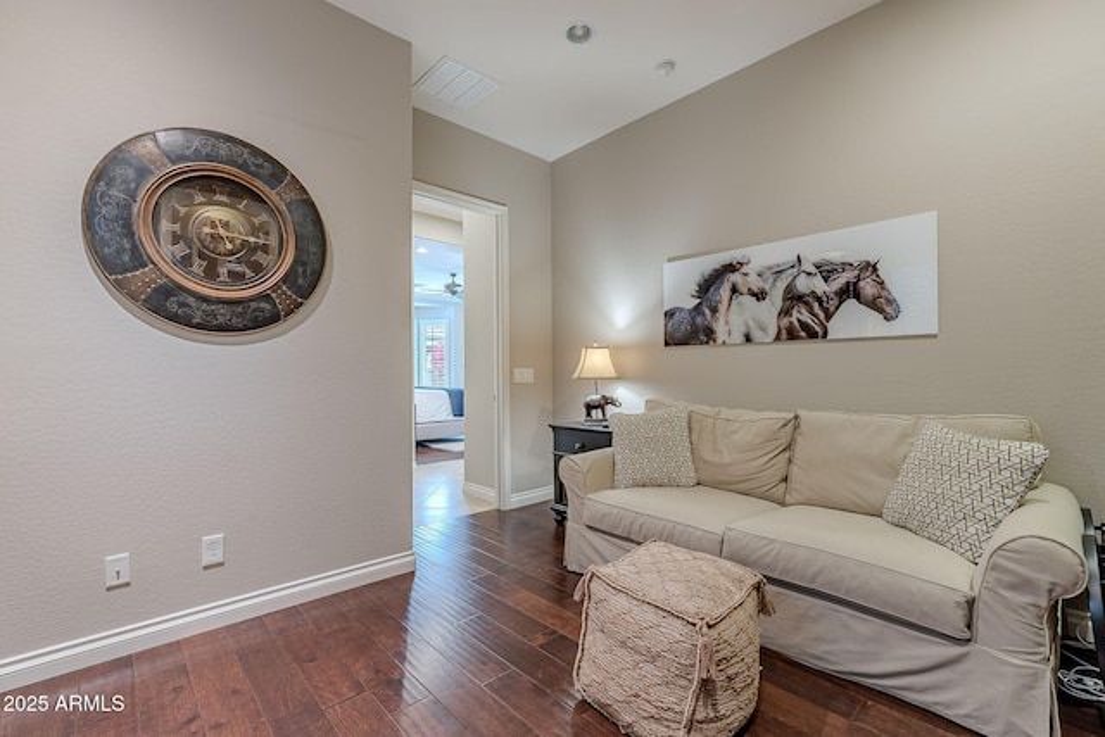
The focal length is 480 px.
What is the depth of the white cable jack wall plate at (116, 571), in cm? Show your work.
Edges: (117, 553), (117, 588)
Real size ≈ 13.5 cm
Size in the image = 588 − 553 = 35 px
Distance = focal length × real size ÷ size in the image = 480 × 13.5 ÷ 35 = 185.1 cm
